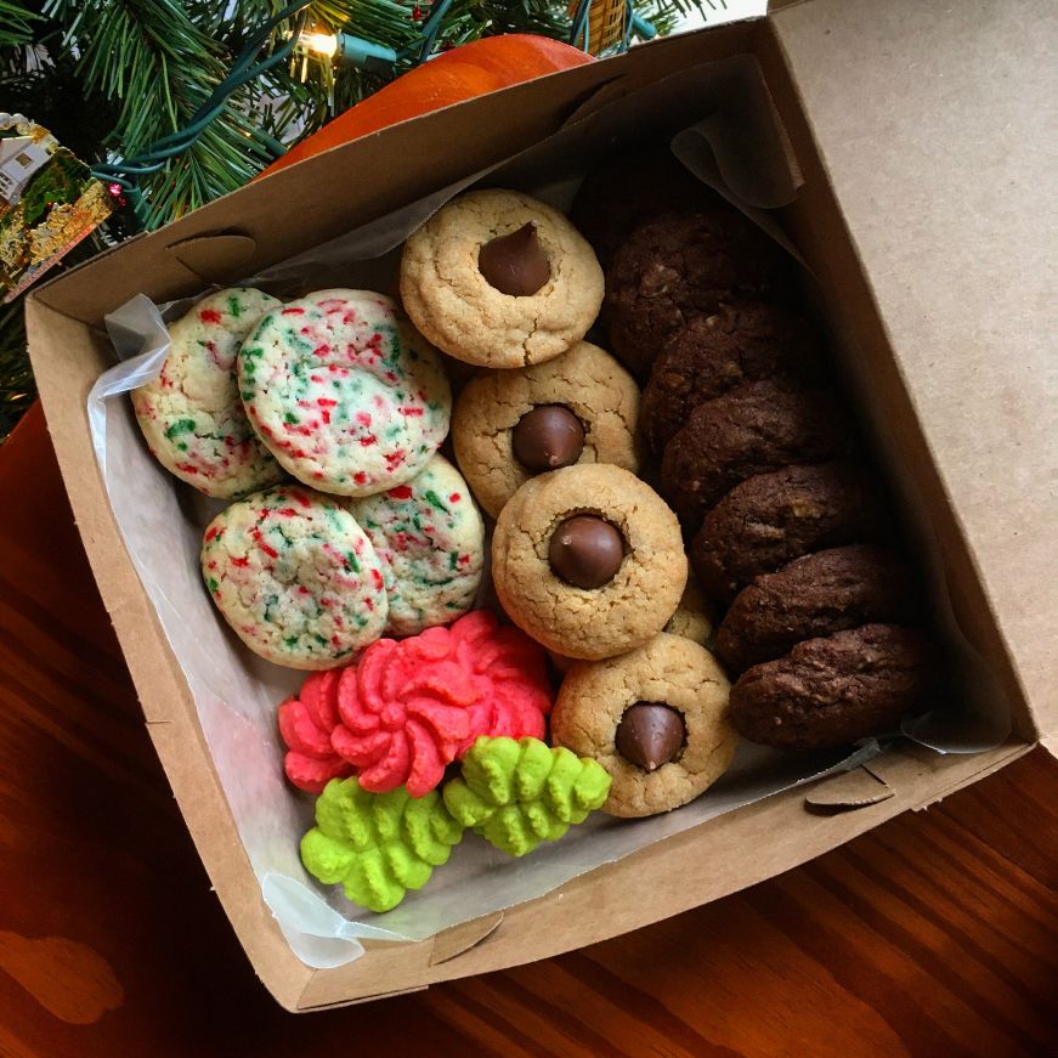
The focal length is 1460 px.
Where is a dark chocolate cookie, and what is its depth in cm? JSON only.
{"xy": [832, 688], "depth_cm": 42.4}
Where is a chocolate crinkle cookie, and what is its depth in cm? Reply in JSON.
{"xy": [814, 603], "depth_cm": 42.7}
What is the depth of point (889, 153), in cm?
38.4
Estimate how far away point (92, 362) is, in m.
0.438
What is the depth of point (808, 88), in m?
0.386
